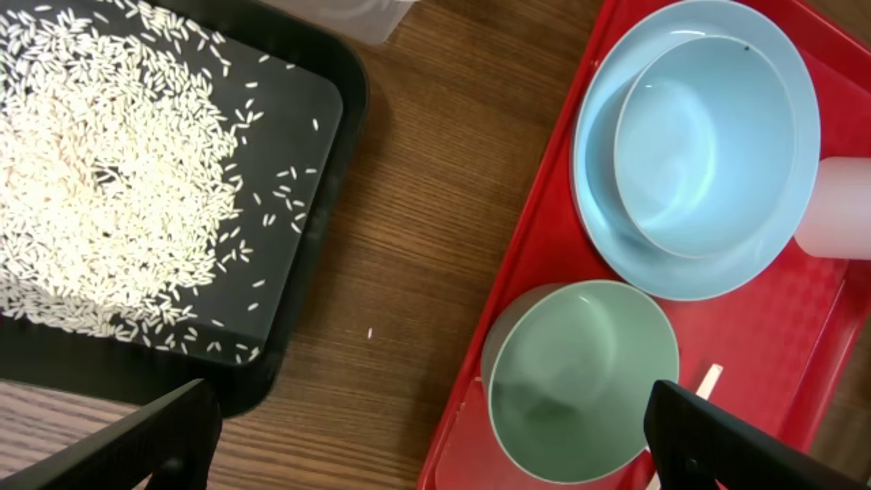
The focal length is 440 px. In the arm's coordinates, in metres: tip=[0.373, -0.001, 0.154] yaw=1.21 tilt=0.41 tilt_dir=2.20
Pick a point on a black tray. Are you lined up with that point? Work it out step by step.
Black tray: at (104, 368)
Spot straight below the gripper: (366, 273)
Gap right in the picture ≈ -0.128 m
Gap up in the picture ≈ -0.040 m
Picture right, in the arm's axes = (cos(yaw), sin(yaw)) = (cos(1.21), sin(1.21)) = (0.353, 0.936)
Picture up, in the arm's axes = (-sin(yaw), cos(yaw)) = (-0.936, 0.353)
Move = gap right × picture right + gap up × picture up = -0.128 × (0.353, 0.936) + (-0.040) × (-0.936, 0.353) = (-0.008, -0.134) m
Goal = tip + move = (0.373, -0.001) + (-0.008, -0.134) = (0.365, -0.135) m
Length of the move = √((-0.008)² + (-0.134)²) = 0.134 m
Lined up (within 0.02 m)? 0.134 ≥ 0.02, so no
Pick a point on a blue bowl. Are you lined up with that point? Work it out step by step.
Blue bowl: at (705, 123)
Spot straight below the gripper: (366, 273)
Gap right in the picture ≈ 0.217 m
Gap up in the picture ≈ 0.095 m
Picture right, in the arm's axes = (cos(yaw), sin(yaw)) = (cos(1.21), sin(1.21)) = (0.353, 0.936)
Picture up, in the arm's axes = (-sin(yaw), cos(yaw)) = (-0.936, 0.353)
Move = gap right × picture right + gap up × picture up = 0.217 × (0.353, 0.936) + 0.095 × (-0.936, 0.353) = (-0.012, 0.237) m
Goal = tip + move = (0.373, -0.001) + (-0.012, 0.237) = (0.361, 0.236) m
Length of the move = √((-0.012)² + 0.237²) = 0.237 m
Lined up (within 0.02 m)? 0.237 ≥ 0.02, so no
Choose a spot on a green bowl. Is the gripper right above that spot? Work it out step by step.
Green bowl: at (581, 342)
Spot straight below the gripper: (366, 273)
Gap right in the picture ≈ 0.139 m
Gap up in the picture ≈ -0.049 m
Picture right, in the arm's axes = (cos(yaw), sin(yaw)) = (cos(1.21), sin(1.21)) = (0.353, 0.936)
Picture up, in the arm's axes = (-sin(yaw), cos(yaw)) = (-0.936, 0.353)
Move = gap right × picture right + gap up × picture up = 0.139 × (0.353, 0.936) + (-0.049) × (-0.936, 0.353) = (0.095, 0.113) m
Goal = tip + move = (0.373, -0.001) + (0.095, 0.113) = (0.468, 0.112) m
Length of the move = √(0.095² + 0.113²) = 0.148 m
Lined up (within 0.02 m)? 0.148 ≥ 0.02, so no
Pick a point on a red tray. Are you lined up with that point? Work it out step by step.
Red tray: at (776, 331)
Spot straight below the gripper: (366, 273)
Gap right in the picture ≈ 0.310 m
Gap up in the picture ≈ -0.054 m
Picture right, in the arm's axes = (cos(yaw), sin(yaw)) = (cos(1.21), sin(1.21)) = (0.353, 0.936)
Picture up, in the arm's axes = (-sin(yaw), cos(yaw)) = (-0.936, 0.353)
Move = gap right × picture right + gap up × picture up = 0.310 × (0.353, 0.936) + (-0.054) × (-0.936, 0.353) = (0.160, 0.271) m
Goal = tip + move = (0.373, -0.001) + (0.160, 0.271) = (0.533, 0.270) m
Length of the move = √(0.160² + 0.271²) = 0.315 m
Lined up (within 0.02 m)? 0.315 ≥ 0.02, so no
